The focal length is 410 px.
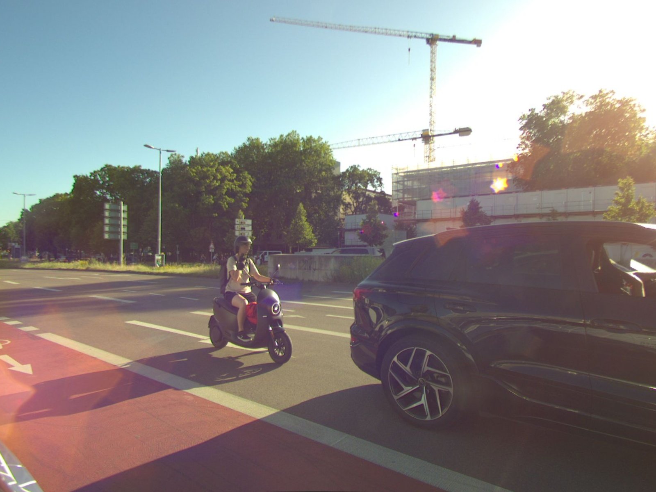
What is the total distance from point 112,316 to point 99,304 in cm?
278

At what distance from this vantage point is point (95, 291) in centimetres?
1571

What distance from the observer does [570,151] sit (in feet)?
164

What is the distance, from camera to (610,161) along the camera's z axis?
50439mm

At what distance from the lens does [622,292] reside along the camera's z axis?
2.75m

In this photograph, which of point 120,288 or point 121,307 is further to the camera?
point 120,288

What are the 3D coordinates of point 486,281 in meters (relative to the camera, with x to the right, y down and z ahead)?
(1.22, 0.26, 3.19)

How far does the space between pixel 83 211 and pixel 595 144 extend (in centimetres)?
8422

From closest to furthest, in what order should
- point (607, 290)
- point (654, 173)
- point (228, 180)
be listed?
1. point (607, 290)
2. point (654, 173)
3. point (228, 180)

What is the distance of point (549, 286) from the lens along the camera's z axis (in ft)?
9.70

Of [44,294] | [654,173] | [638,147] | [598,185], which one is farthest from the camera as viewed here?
[638,147]

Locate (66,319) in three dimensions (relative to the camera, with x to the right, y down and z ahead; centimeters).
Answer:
(-584, 159, 899)

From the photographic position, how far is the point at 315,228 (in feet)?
261

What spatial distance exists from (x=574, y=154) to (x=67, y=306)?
59.5m

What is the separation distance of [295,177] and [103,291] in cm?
6447

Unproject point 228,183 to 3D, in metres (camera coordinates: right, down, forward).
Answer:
(-16.93, -10.25, 69.11)

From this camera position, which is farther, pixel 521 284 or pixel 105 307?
pixel 105 307

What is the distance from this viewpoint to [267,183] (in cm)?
7785

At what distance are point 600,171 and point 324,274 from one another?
4925cm

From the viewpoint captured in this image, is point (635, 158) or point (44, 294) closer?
point (44, 294)

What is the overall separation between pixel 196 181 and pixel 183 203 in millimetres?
9757

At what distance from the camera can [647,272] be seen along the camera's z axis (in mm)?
3702

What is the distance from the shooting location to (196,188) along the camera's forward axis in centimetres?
6237
